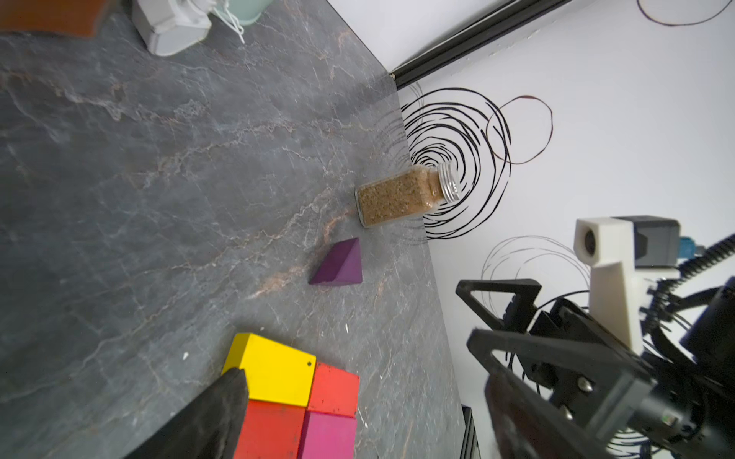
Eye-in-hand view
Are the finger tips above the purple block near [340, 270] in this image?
No.
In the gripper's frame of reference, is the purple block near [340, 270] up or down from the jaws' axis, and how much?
Go 36 mm down.
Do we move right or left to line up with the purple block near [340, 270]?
It's left for the purple block near [340, 270].
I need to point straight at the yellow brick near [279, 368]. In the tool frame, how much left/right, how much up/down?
It's 54 mm left and 57 mm down in the gripper's frame.
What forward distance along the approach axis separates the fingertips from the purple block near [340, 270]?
Something like 116 mm.
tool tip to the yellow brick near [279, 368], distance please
Around 91 mm, I'd say.
